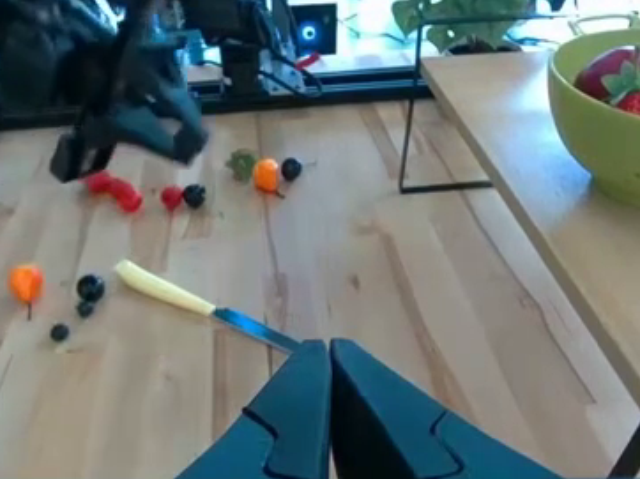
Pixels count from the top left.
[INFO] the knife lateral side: left
